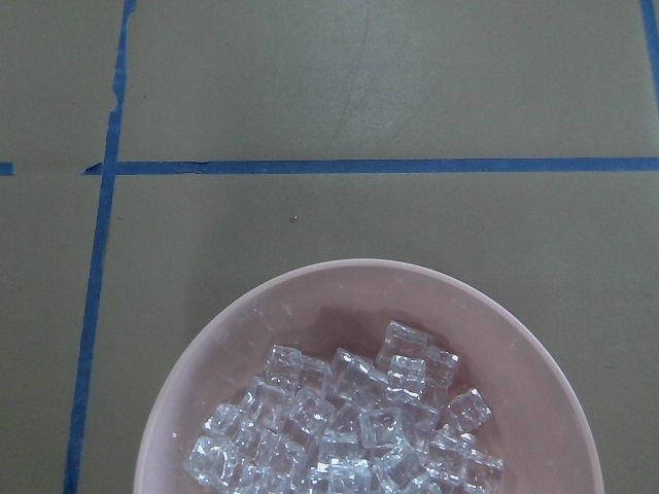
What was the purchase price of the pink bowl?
The price of the bowl cannot be determined from the photo.
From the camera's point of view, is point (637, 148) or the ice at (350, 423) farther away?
Looks like point (637, 148).
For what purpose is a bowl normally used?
A bowl is normally used for holding or serving food and other items.
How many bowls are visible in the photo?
There is one bowl visible.
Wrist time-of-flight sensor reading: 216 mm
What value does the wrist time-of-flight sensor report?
216 mm
